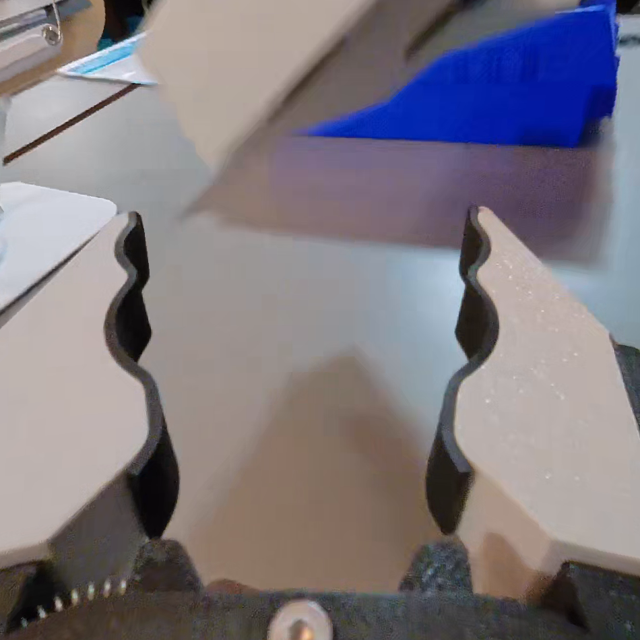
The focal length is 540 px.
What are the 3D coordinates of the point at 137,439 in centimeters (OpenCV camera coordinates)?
(-2.5, 1.5, 7.5)

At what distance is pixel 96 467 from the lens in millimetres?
71

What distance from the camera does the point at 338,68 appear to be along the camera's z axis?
6.74 inches

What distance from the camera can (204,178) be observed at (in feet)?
1.470

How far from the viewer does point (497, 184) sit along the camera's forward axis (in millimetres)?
381

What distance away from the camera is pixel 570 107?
37.6 cm

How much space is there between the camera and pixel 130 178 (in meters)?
0.467

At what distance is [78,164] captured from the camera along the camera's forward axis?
50.2 centimetres

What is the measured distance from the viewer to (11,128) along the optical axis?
1.942 feet

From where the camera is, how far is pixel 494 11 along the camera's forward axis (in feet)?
0.617

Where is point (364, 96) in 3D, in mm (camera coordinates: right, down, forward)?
(19, -99, 226)

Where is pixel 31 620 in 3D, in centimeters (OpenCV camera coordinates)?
(-3.0, 3.0, 5.9)
